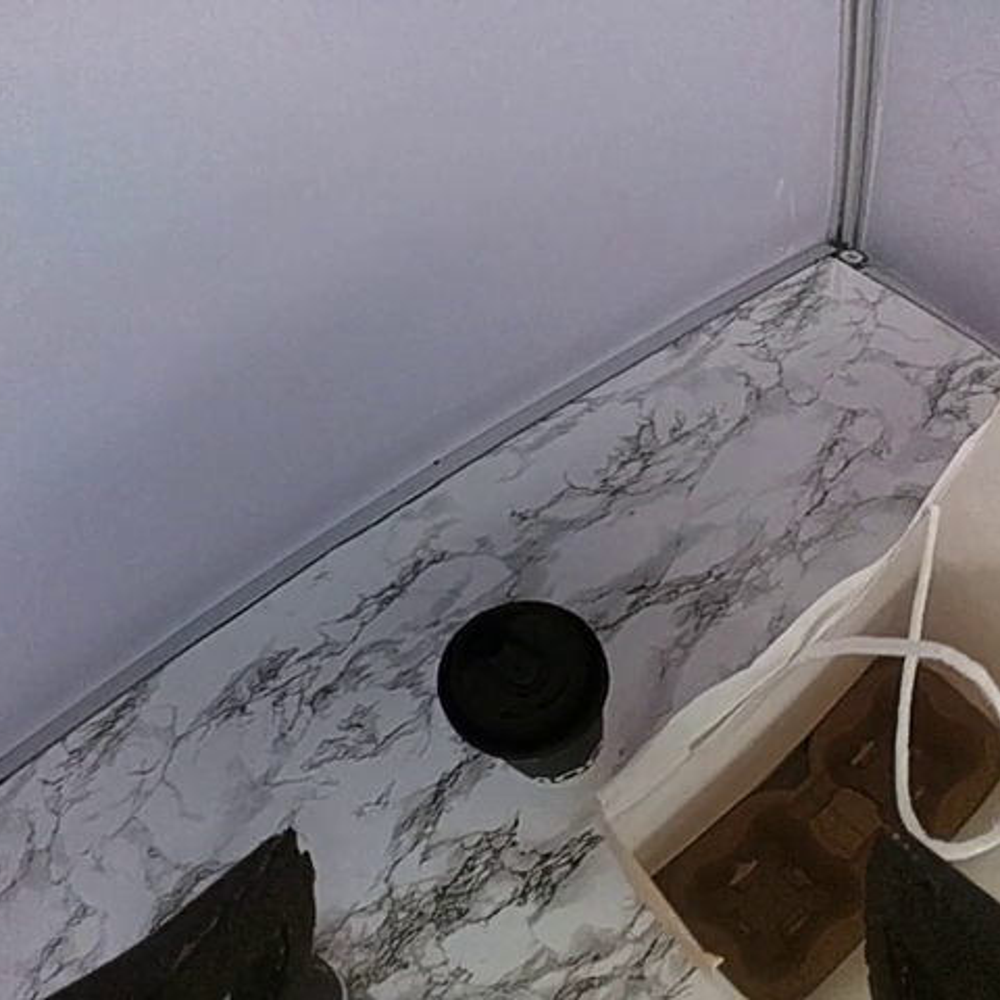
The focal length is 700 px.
What gripper opening do I need for the black lid in mm? A rough figure will do.
~87 millimetres
What's the camera's distance to the black lid in mm? A rough figure will do.
~350 millimetres
